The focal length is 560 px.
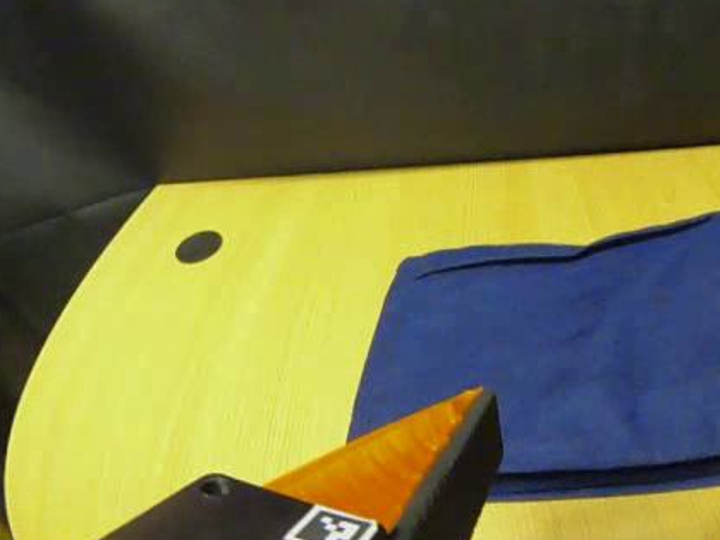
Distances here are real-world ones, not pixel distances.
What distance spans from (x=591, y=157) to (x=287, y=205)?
14.15 inches

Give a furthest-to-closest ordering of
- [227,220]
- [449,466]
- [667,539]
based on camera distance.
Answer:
[227,220] > [667,539] > [449,466]

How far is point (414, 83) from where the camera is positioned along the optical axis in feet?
1.74

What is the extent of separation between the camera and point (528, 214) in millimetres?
521

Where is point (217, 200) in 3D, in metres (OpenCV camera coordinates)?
(-0.189, -0.087, 0.691)

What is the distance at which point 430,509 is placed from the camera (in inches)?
4.00

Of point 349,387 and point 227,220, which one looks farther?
point 227,220

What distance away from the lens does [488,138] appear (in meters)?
0.57

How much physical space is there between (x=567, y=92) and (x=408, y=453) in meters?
0.50

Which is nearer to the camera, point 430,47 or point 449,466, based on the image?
point 449,466

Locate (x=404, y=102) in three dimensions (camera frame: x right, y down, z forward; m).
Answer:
(0.040, -0.194, 0.552)

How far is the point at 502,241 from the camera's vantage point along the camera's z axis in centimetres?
50.1

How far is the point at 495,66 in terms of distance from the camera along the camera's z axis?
0.50m

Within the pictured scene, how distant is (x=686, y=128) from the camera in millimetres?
501

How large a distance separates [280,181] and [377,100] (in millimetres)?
189

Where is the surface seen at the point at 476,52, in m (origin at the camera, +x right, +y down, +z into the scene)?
(0.102, -0.237, 0.489)

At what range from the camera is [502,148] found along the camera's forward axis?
572 mm

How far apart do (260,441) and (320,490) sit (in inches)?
12.27

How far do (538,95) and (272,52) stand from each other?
0.944 ft

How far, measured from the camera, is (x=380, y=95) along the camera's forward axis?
55.2 cm

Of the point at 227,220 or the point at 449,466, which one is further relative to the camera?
the point at 227,220

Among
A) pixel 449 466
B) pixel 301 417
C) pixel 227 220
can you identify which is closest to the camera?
pixel 449 466

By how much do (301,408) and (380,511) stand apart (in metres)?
0.33
